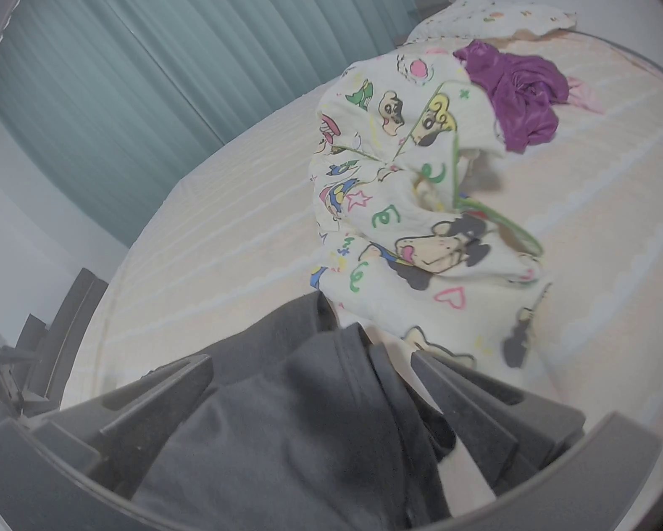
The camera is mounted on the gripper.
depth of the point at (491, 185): 16.8 cm
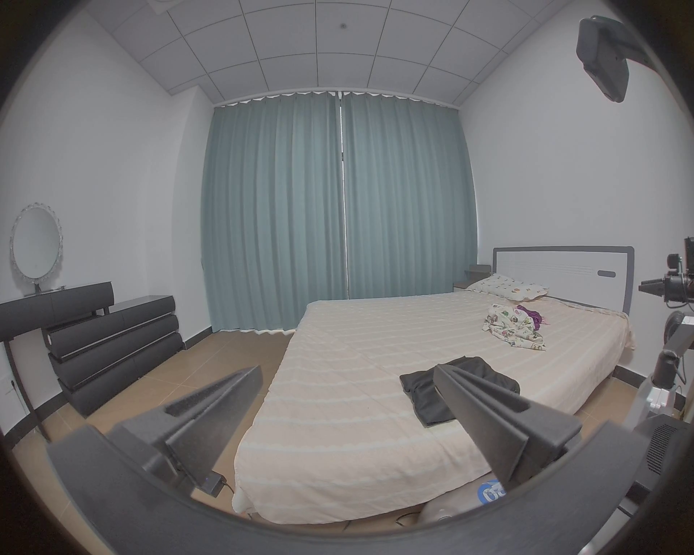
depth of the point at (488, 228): 183.0 cm
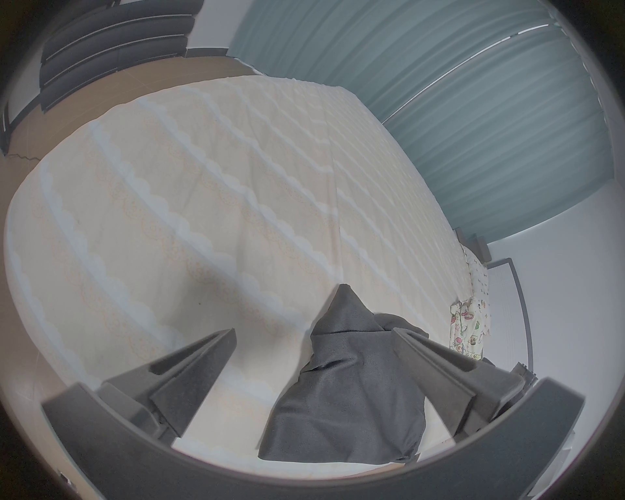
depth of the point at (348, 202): 28.5 cm
